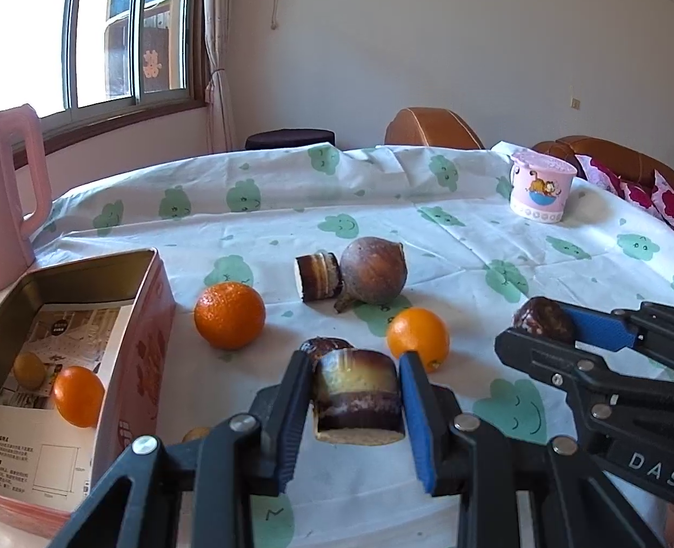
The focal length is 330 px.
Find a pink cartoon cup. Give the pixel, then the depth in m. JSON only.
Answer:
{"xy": [541, 191], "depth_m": 0.377}

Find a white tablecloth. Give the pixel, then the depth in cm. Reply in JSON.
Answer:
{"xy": [471, 241], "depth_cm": 33.0}

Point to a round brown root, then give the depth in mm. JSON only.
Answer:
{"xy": [374, 273], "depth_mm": 218}

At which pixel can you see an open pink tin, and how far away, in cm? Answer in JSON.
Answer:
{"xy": [148, 338], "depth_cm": 17.0}

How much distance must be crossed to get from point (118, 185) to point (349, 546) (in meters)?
0.47

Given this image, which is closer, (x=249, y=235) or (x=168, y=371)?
(x=168, y=371)

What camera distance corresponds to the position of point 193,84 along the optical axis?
1855mm

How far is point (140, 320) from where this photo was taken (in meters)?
0.16

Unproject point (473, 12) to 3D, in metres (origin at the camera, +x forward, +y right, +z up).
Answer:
(1.758, 0.999, 1.992)

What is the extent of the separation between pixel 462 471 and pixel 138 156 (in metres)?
1.85

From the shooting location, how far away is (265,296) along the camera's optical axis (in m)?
0.25

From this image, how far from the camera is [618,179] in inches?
66.90

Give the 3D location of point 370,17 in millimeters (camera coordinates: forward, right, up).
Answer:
(1889, 217, 1891)

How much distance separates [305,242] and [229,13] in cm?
253.4

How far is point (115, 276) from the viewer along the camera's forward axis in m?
0.22

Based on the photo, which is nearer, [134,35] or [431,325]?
[431,325]

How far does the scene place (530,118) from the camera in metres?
2.14

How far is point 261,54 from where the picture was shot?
6.785 feet

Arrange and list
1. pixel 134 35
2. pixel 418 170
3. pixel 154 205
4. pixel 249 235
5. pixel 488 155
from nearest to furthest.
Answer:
1. pixel 249 235
2. pixel 154 205
3. pixel 418 170
4. pixel 488 155
5. pixel 134 35

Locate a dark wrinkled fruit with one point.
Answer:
(324, 345)

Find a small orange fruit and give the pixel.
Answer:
[78, 395]

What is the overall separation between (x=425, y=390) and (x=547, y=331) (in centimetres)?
8.1

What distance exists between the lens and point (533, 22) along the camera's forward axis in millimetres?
1692
